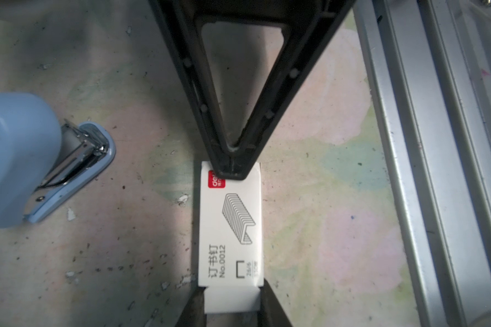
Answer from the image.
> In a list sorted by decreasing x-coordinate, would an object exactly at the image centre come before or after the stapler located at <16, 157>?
before
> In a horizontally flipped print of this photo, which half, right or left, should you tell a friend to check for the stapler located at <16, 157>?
right
